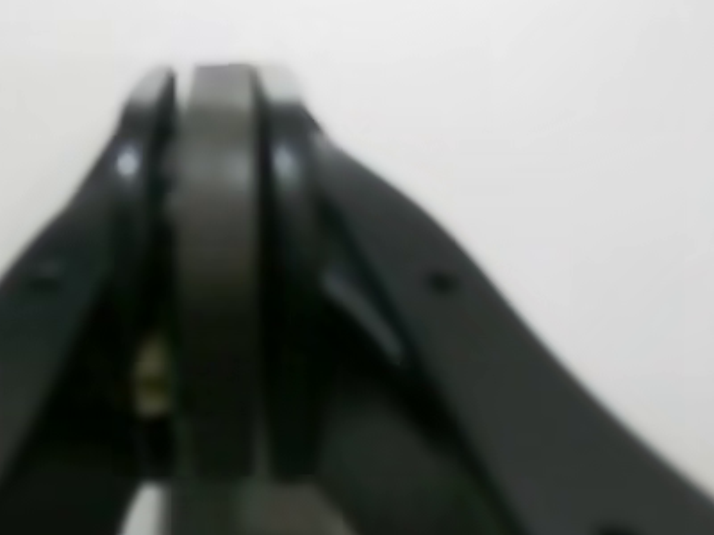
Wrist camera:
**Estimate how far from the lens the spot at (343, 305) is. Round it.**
9 centimetres

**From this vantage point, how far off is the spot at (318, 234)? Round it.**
9 centimetres

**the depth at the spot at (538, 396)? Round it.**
7 centimetres

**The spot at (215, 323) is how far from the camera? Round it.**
9 centimetres

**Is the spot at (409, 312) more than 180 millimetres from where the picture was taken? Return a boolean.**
False

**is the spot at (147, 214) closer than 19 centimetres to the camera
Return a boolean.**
True

